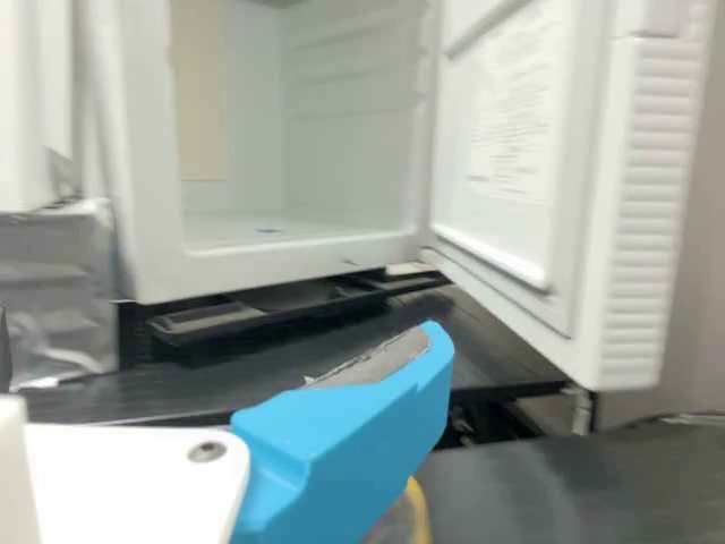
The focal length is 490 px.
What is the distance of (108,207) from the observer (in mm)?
331

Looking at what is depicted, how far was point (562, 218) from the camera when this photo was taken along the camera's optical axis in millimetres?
263

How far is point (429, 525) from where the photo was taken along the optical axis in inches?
7.89

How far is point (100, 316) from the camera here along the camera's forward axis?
335 mm

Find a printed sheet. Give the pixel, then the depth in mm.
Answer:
[515, 109], 335 mm

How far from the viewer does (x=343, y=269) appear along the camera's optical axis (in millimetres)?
486

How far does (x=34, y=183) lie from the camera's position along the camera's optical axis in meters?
0.314

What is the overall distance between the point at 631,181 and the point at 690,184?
0.146m

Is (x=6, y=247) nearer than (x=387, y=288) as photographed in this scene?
Yes

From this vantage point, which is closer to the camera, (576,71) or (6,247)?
(576,71)

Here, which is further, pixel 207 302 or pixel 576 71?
pixel 207 302

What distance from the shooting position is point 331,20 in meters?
0.618

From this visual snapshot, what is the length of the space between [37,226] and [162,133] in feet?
0.328

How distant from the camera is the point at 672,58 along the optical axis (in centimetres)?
22.1

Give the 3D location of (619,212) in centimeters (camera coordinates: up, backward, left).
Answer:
(2.7, -23.0, -11.6)

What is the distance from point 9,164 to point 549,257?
0.320 metres

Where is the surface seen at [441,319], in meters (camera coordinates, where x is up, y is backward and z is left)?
(-0.045, -0.467, -0.070)

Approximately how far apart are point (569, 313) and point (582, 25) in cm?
14.6
